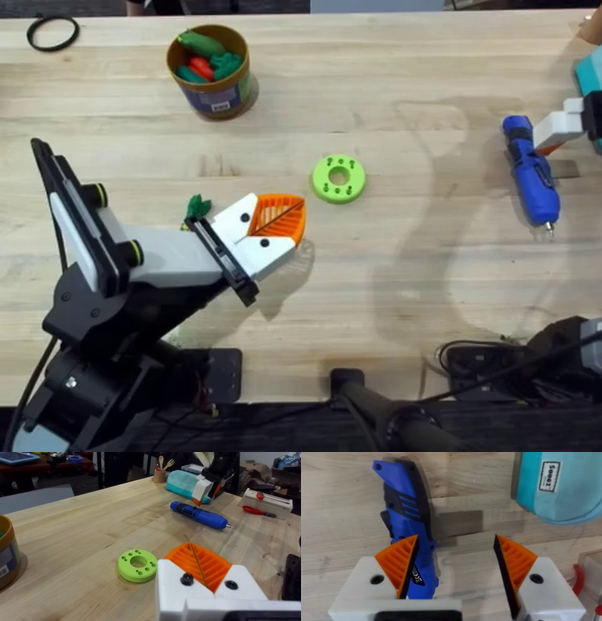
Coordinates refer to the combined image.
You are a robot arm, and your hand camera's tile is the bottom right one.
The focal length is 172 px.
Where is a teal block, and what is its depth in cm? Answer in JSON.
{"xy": [559, 484], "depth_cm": 17.9}
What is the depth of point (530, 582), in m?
0.116
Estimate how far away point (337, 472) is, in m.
0.199
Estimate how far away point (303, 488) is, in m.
0.200
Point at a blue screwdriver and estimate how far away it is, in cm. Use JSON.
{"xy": [406, 508], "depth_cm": 18.7}
